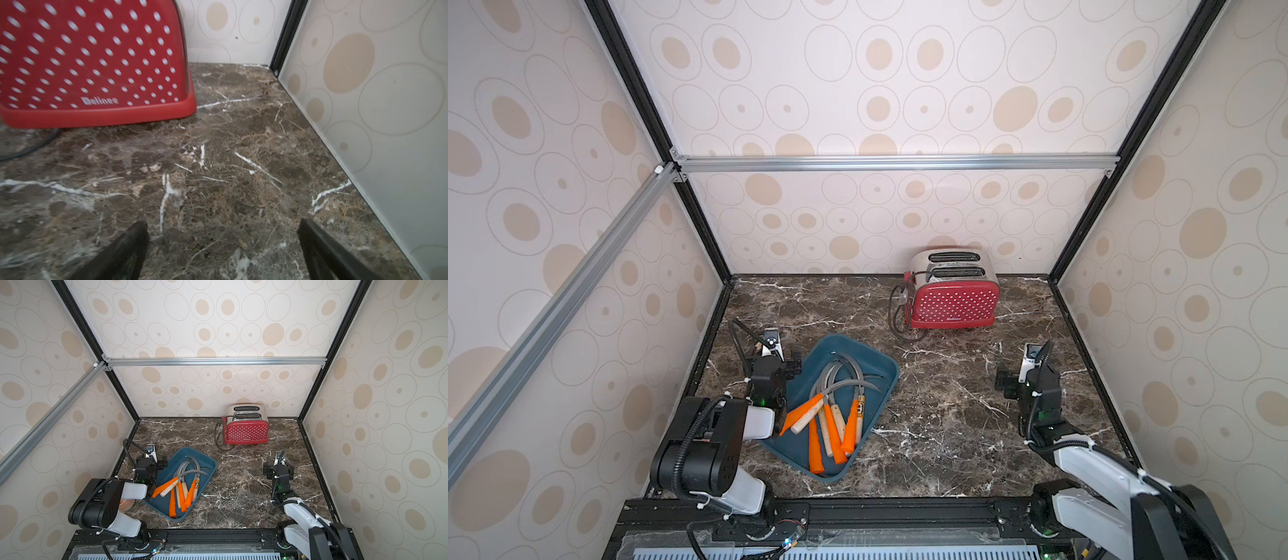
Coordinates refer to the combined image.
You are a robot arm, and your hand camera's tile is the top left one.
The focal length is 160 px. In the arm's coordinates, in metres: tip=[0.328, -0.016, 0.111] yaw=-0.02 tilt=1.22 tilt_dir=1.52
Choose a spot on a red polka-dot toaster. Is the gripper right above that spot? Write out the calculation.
Red polka-dot toaster: at (92, 60)
Going straight down, the gripper lands at: (213, 257)
Offset right in the picture ≈ -0.162 m
Offset up in the picture ≈ 0.162 m
Picture right, in the arm's axes = (cos(yaw), sin(yaw)) = (cos(-0.02), sin(-0.02)) = (1.000, -0.020)
Picture up, in the arm's axes = (-sin(yaw), cos(yaw)) = (0.020, 1.000)
Move = offset right · picture right + offset up · picture up = -0.162 · (1.000, -0.020) + 0.162 · (0.020, 1.000) = (-0.159, 0.165) m
New position = tip + move = (0.328, -0.016) + (-0.159, 0.165) = (0.169, 0.149) m
Distance to move = √((-0.159)² + 0.165²) = 0.229 m
Lined up (within 0.02 m)? 0.229 ≥ 0.02, so no
